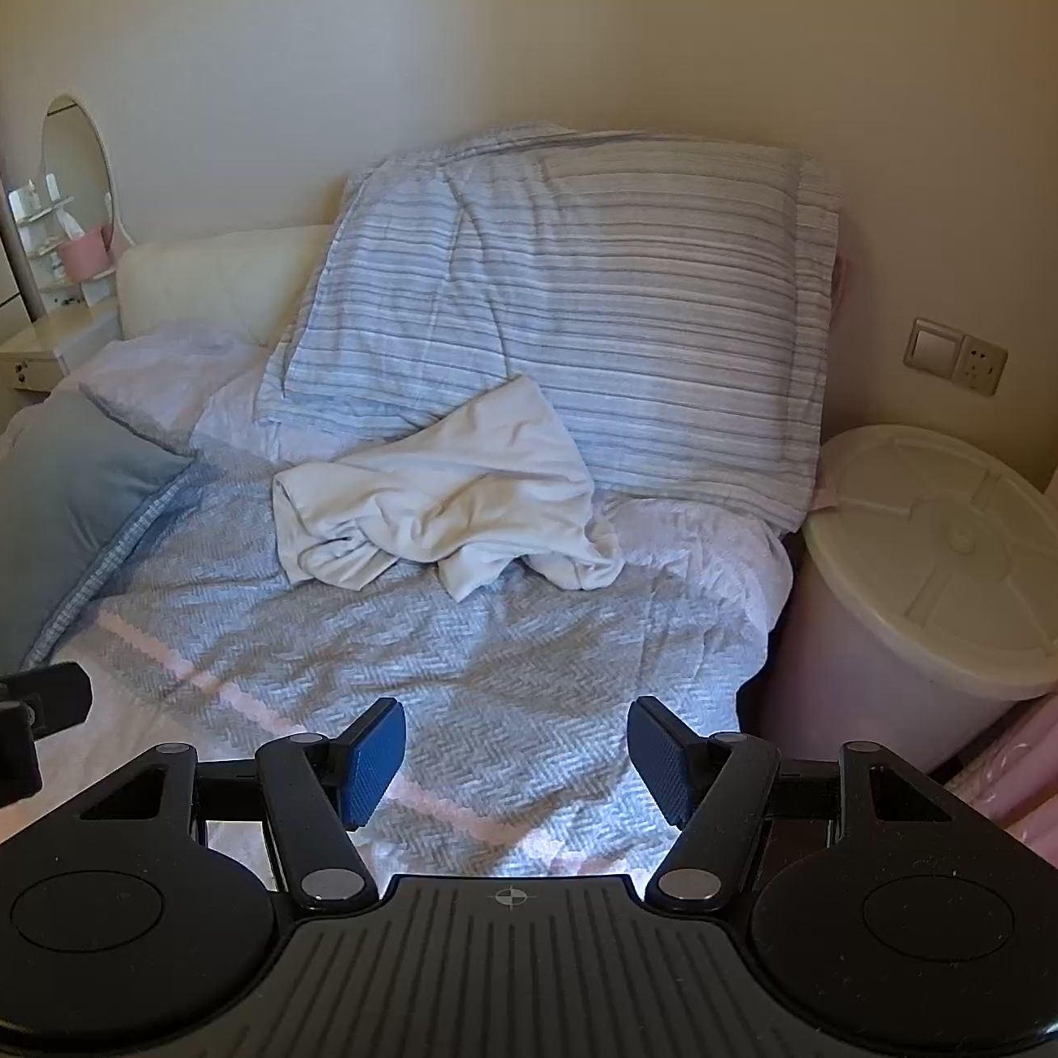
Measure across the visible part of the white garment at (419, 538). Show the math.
Real size ~ 34.2 cm
Opposite edges: (317, 579), (588, 472)
Apparent size = sqrt((588 - 317)**2 + (579 - 472)**2) = 291 px
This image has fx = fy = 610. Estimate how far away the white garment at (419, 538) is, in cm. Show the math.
Distance = focal length * real size / apparent size = 610 * 34.2 / 291 = 71.7 cm
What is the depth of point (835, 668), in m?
0.67
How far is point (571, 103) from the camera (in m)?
0.74
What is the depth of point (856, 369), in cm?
82.6
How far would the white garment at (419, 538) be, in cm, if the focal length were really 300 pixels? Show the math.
Distance = focal length * real size / apparent size = 300 * 34.2 / 291 = 35.3 cm
